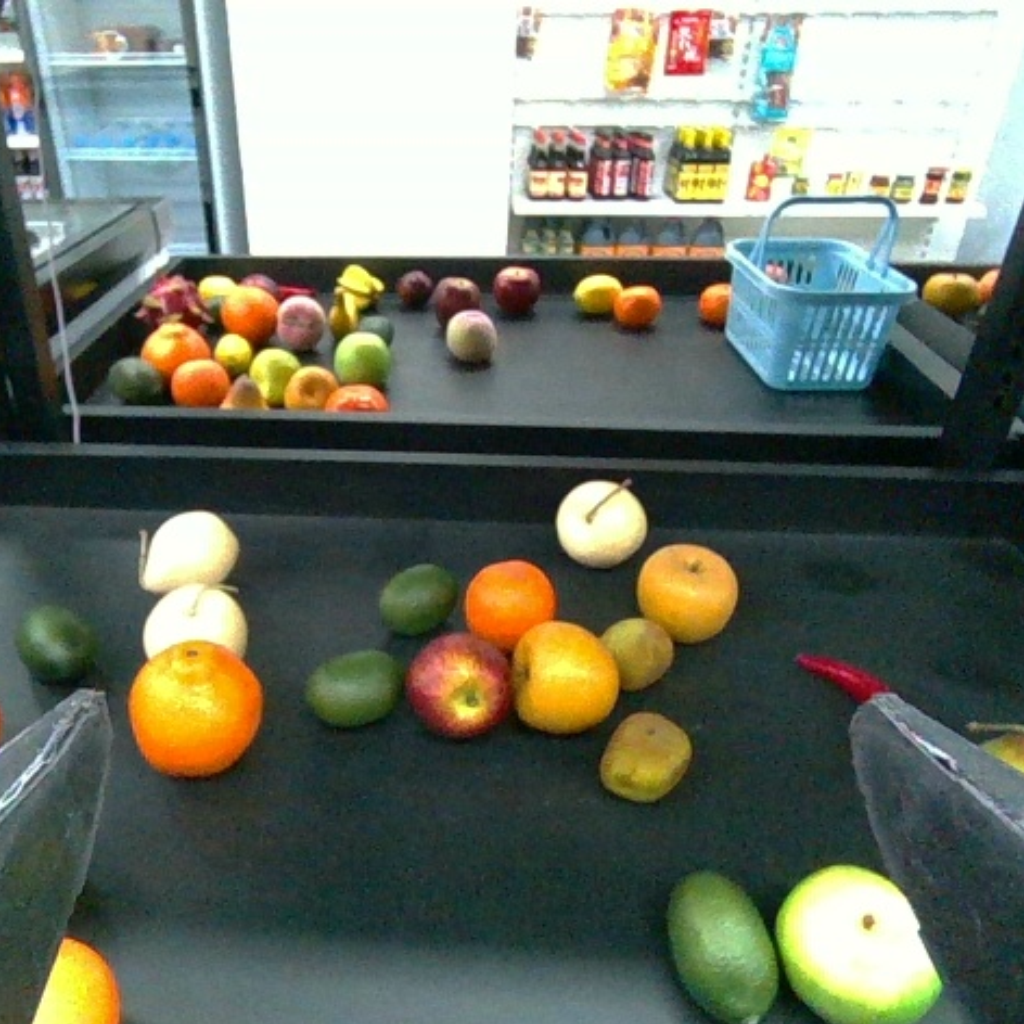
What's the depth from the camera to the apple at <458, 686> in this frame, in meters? 0.661 m from the camera.
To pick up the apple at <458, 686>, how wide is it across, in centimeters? Around 8.1 cm across.
